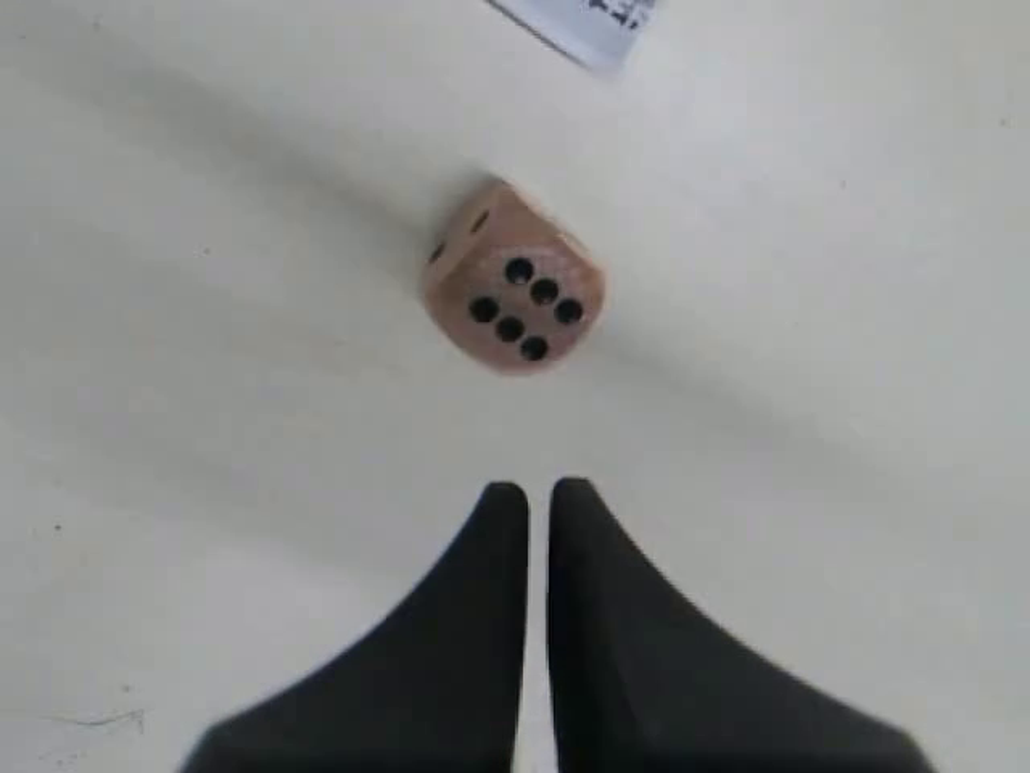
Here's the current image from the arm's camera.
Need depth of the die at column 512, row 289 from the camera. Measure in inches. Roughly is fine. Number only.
6

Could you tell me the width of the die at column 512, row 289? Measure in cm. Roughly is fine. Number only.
4

